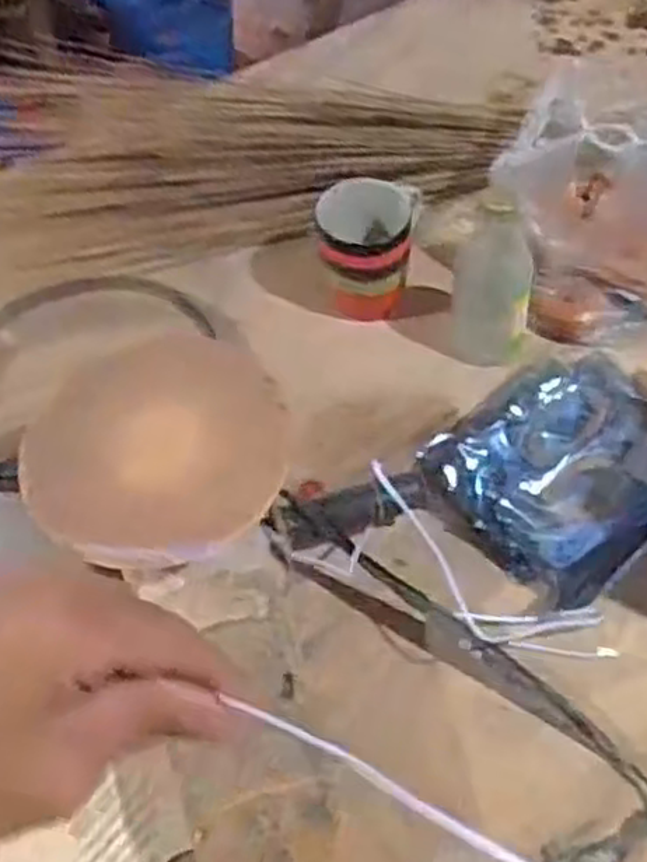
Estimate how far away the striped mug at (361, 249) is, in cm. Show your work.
Endpoints: (366, 177), (366, 321)
Real size ~ 13.3 cm
Size in the image = 321 - 177 = 144 px
Focal length ~ 920 px
Depth = focal length * real size / size in the image = 920 * 13.3 / 144 = 85.0 cm
